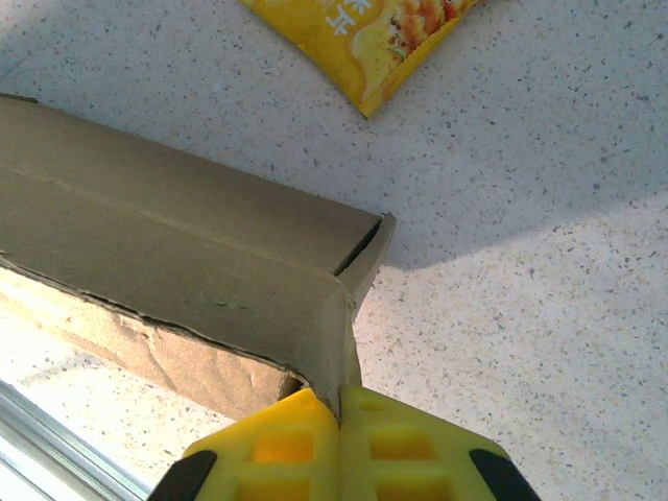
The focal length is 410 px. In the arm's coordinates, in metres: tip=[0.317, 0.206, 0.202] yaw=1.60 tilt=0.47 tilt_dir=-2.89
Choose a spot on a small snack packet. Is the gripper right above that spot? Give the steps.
Small snack packet: at (367, 44)
Where the gripper would land: (371, 305)
Gap right in the image ~ 0.001 m
Gap up in the image ~ 0.165 m
Image right, in the arm's axes = (cos(yaw), sin(yaw)) = (cos(1.60), sin(1.60)) = (-0.029, 1.000)
Image up, in the arm's axes = (-sin(yaw), cos(yaw)) = (-1.000, -0.029)
Move = gap right * image right + gap up * image up = 0.001 * (-0.029, 1.000) + 0.165 * (-1.000, -0.029) = (-0.165, -0.004) m
Goal = tip + move = (0.317, 0.206) + (-0.165, -0.004) = (0.152, 0.202) m
Distance to move = sqrt((-0.165)**2 + (-0.004)**2) = 0.165 m
Lined up (within 0.02 m)? 0.165 >= 0.02, so no
